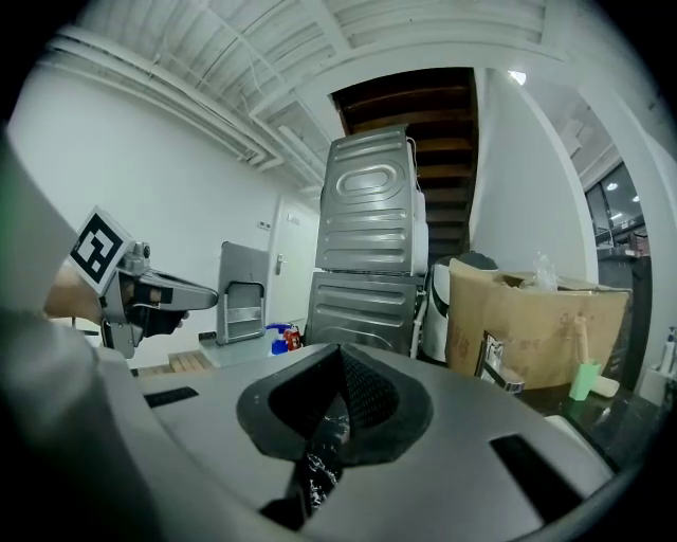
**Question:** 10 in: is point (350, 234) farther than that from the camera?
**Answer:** Yes

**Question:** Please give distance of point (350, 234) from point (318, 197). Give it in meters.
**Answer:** 2.444 m

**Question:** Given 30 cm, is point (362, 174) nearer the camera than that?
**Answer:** No

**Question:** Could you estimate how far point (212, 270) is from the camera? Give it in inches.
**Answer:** 60.0 in

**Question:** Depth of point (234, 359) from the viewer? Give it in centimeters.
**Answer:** 120.0 cm

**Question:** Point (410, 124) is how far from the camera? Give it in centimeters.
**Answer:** 109.9 cm

